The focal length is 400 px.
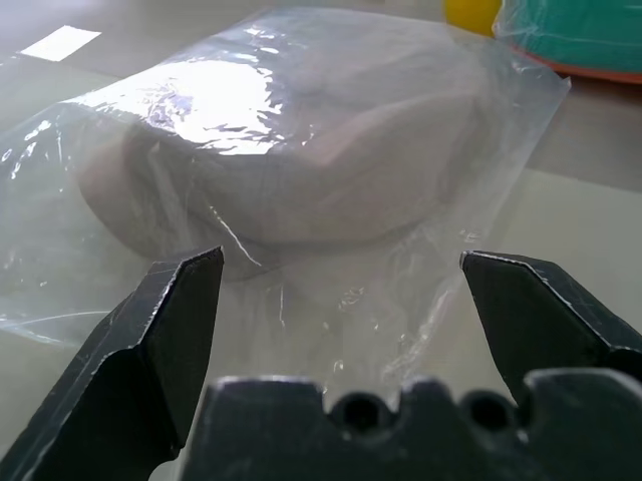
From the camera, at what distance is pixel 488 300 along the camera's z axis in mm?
90

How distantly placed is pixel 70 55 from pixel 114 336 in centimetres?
32.7

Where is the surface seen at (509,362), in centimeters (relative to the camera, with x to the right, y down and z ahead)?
(4.0, 2.5, 8.1)

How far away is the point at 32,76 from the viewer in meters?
0.279

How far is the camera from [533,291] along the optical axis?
73mm

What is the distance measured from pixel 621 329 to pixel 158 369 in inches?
2.79

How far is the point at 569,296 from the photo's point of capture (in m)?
0.067

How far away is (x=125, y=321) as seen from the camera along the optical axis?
0.061m

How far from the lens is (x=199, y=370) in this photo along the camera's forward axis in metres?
0.075

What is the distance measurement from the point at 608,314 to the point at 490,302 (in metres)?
0.027

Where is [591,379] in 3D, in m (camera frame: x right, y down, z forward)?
(0.036, 0.018, 0.052)

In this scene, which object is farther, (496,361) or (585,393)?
(496,361)

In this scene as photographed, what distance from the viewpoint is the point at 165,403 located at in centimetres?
6.1

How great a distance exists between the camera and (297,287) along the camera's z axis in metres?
0.143

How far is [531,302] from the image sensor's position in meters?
0.073

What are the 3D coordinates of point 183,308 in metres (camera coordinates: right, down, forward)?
(-0.024, 0.012, 0.071)

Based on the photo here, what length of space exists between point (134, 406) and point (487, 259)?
7.6cm

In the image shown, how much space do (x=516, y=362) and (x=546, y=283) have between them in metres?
0.019
